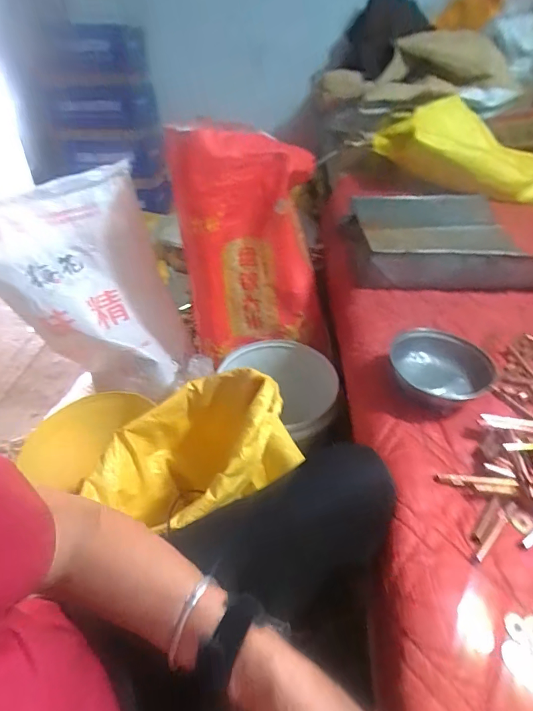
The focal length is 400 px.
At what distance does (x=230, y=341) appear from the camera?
38.24 inches

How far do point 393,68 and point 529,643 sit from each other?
176.1 cm

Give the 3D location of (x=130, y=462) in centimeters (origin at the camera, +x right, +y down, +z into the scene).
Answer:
(-23.0, 18.2, 68.0)

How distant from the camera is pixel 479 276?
760 millimetres

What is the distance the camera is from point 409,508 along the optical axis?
0.448 meters

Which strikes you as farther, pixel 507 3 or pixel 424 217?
pixel 507 3

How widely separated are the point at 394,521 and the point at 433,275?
1.668 ft

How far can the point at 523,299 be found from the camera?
29.76 inches

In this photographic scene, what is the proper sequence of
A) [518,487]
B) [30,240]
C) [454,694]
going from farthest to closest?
[30,240] → [518,487] → [454,694]

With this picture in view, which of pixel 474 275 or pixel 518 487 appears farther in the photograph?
pixel 474 275

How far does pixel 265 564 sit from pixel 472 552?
0.706 ft

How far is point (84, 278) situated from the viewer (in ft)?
3.045

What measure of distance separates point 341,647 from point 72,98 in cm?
263.2

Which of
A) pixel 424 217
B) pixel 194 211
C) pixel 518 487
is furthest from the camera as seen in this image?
pixel 424 217

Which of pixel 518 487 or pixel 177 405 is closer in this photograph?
pixel 518 487

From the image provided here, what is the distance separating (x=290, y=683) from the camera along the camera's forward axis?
0.885 ft

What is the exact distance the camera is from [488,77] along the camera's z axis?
1414 millimetres

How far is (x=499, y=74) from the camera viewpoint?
55.92 inches

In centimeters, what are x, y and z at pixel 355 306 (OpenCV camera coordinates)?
(17.4, -9.4, 78.2)

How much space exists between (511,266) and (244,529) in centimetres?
67.1

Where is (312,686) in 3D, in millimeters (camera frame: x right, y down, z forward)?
(31, 223, 270)

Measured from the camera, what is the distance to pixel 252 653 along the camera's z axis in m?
0.283

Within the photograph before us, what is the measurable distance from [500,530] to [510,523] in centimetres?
1.6
